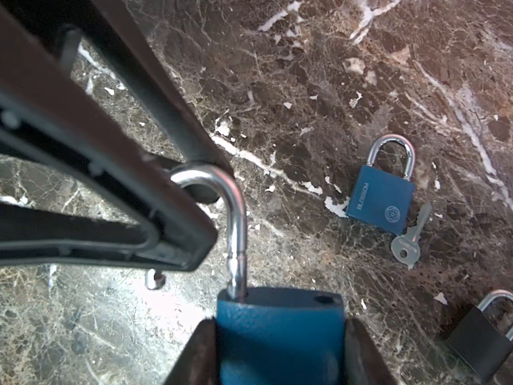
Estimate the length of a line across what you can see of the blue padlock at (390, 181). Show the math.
Physical size ≈ 3.7 cm
Endpoints: (360, 171), (414, 190)
Apparent size = √((414 − 360)² + (190 − 171)²) = 57 px
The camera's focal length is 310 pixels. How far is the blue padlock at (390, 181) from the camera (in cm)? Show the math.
Distance = focal length × physical size / apparent size = 310 × 3.7 / 57 = 20.1 cm
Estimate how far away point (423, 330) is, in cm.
20.1
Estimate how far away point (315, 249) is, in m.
0.213
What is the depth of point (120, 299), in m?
0.211
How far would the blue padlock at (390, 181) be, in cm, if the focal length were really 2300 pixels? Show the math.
Distance = focal length × physical size / apparent size = 2300 × 3.7 / 57 = 149.3 cm
